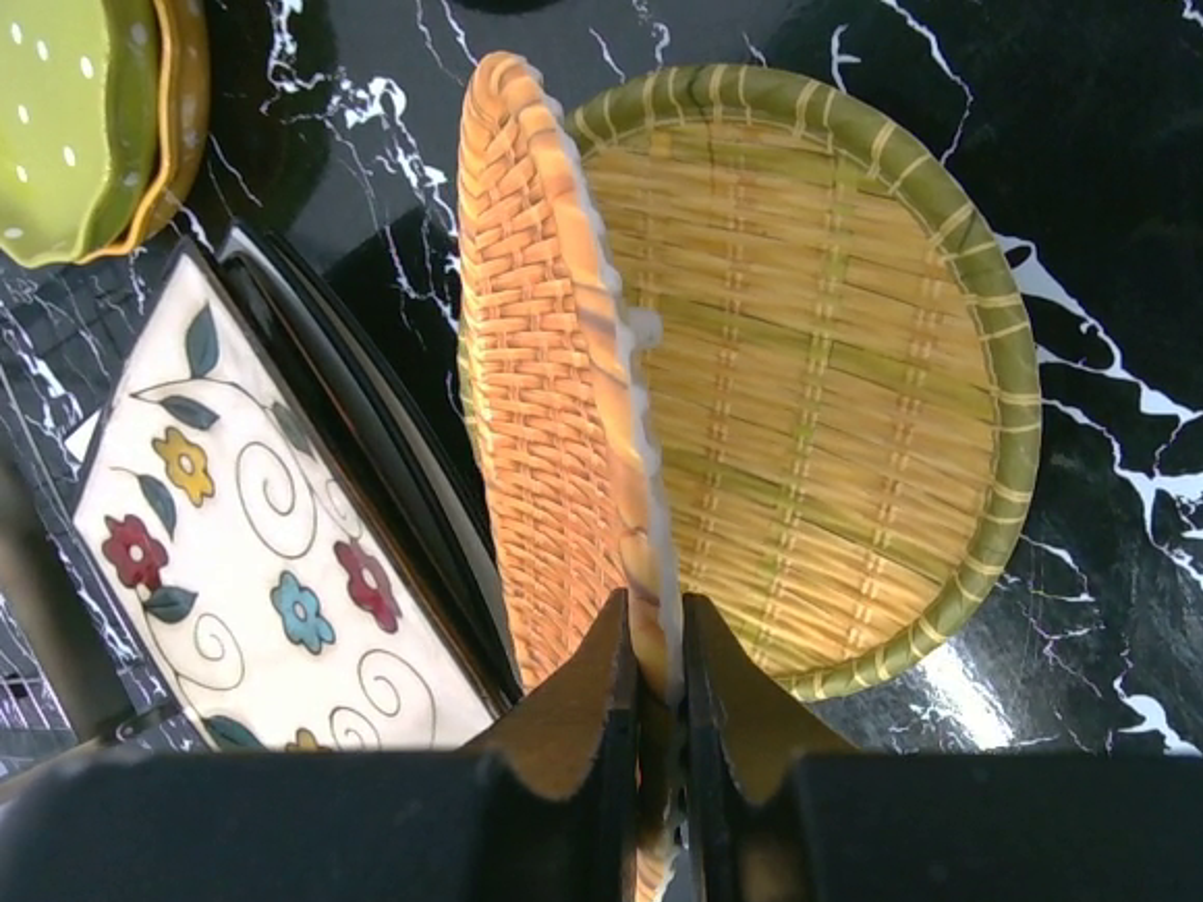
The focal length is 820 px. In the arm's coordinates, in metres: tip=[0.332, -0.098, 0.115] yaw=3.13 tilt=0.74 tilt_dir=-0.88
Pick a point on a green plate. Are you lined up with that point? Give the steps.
Green plate: pixel (75, 57)
Where the gripper would land, going straight down: (838, 481)
Error right in the image: about -0.305 m
Error up in the image: about 0.131 m
Image right, in the arm's axes = (cos(yaw), sin(yaw)) = (cos(3.13), sin(3.13)) = (-1.000, 0.012)
Image up, in the arm's axes = (-sin(yaw), cos(yaw)) = (-0.012, -1.000)
Move = error right * image right + error up * image up = -0.305 * (-1.000, 0.012) + 0.131 * (-0.012, -1.000) = (0.303, -0.135) m
Target = tip + move = (0.332, -0.098) + (0.303, -0.135) = (0.635, -0.233) m
Length of the move = sqrt(0.303^2 + (-0.135)^2) = 0.332 m
Lined up (within 0.02 m)? 0.332 >= 0.02, so no
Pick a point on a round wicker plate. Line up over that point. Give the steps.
Round wicker plate: pixel (845, 399)
Where the gripper would land, going straight down: (838, 481)
Error right in the image: about 0.001 m
Error up in the image: about 0.023 m
Image right, in the arm's axes = (cos(yaw), sin(yaw)) = (cos(3.13), sin(3.13)) = (-1.000, 0.012)
Image up, in the arm's axes = (-sin(yaw), cos(yaw)) = (-0.012, -1.000)
Move = error right * image right + error up * image up = 0.001 * (-1.000, 0.012) + 0.023 * (-0.012, -1.000) = (-0.001, -0.023) m
Target = tip + move = (0.332, -0.098) + (-0.001, -0.023) = (0.331, -0.121) m
Length of the move = sqrt((-0.001)^2 + (-0.023)^2) = 0.023 m
Lined up before the move (within 0.02 m)? 0.023 >= 0.02, so no
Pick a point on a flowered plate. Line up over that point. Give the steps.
Flowered plate: pixel (274, 612)
Where the gripper would land, going straight down: (838, 481)
Error right in the image: about -0.226 m
Error up in the image: about -0.082 m
Image right, in the arm's axes = (cos(yaw), sin(yaw)) = (cos(3.13), sin(3.13)) = (-1.000, 0.012)
Image up, in the arm's axes = (-sin(yaw), cos(yaw)) = (-0.012, -1.000)
Move = error right * image right + error up * image up = -0.226 * (-1.000, 0.012) + (-0.082) * (-0.012, -1.000) = (0.227, 0.079) m
Target = tip + move = (0.332, -0.098) + (0.227, 0.079) = (0.559, -0.019) m
Length of the move = sqrt(0.227^2 + 0.079^2) = 0.240 m
Lined up before the move (within 0.02 m)? 0.240 >= 0.02, so no
